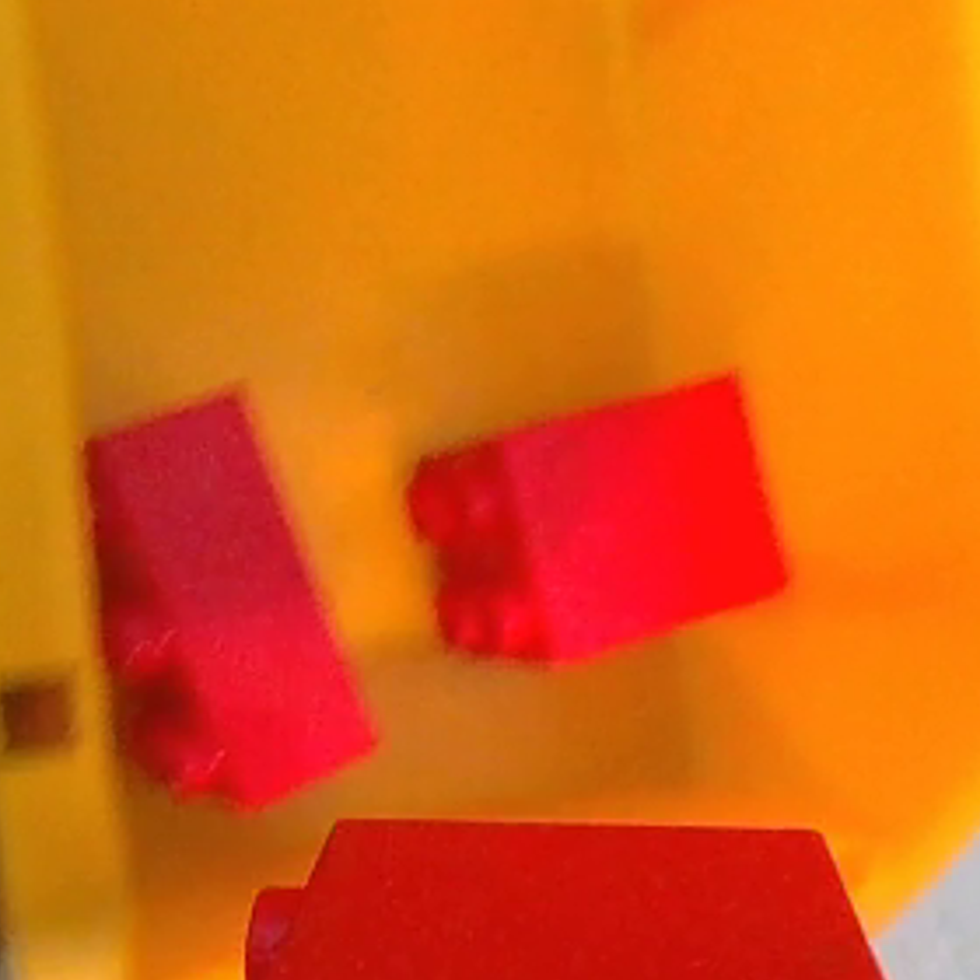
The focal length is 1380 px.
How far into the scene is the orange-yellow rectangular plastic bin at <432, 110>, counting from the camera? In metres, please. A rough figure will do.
0.21 m

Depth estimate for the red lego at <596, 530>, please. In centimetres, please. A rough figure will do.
18 cm

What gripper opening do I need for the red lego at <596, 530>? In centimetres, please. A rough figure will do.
3 cm

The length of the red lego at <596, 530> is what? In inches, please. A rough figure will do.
2 in

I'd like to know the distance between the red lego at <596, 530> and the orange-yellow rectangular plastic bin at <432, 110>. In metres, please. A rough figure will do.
0.07 m

